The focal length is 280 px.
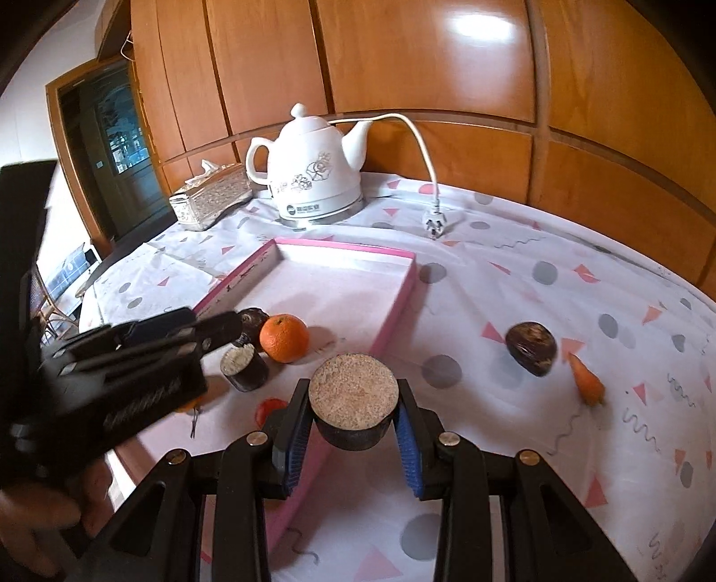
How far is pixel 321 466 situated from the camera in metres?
0.154

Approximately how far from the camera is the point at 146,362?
7.6cm

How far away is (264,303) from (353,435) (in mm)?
221

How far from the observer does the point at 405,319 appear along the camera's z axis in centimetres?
24.2

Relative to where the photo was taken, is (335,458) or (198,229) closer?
(335,458)

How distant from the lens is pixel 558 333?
0.210 m

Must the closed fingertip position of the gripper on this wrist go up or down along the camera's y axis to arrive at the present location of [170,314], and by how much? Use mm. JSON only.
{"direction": "up", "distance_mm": 35}

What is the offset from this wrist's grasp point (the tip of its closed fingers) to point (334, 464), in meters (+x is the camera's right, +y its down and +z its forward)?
(-0.012, 0.061, 0.029)

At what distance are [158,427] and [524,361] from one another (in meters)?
0.314

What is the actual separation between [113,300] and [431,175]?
0.574m

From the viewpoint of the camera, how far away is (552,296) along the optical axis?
0.243 meters

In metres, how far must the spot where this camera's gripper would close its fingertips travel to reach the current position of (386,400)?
0.031

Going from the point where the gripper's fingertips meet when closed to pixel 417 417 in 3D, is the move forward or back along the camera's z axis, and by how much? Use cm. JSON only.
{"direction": "back", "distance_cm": 3.9}

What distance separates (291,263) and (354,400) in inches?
10.50

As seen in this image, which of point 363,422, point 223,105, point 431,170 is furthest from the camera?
point 223,105

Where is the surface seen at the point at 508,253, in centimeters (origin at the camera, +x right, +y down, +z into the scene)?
(18.7, -7.0, 28.5)

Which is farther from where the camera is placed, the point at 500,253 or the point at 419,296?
the point at 500,253

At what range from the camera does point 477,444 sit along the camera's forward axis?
0.155 meters

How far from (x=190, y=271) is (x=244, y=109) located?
49.4 cm

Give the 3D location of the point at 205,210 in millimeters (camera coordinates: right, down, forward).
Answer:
(-314, -218, 504)

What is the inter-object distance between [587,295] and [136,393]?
37.4 cm

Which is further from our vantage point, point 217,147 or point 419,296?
point 217,147

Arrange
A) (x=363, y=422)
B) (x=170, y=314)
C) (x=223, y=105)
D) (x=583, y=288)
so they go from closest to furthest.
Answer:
(x=363, y=422)
(x=170, y=314)
(x=583, y=288)
(x=223, y=105)

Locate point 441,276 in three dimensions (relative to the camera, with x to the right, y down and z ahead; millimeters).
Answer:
(94, -38, 274)

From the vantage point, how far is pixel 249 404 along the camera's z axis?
0.646ft

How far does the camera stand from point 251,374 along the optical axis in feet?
0.647

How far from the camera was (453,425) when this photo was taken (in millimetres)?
168
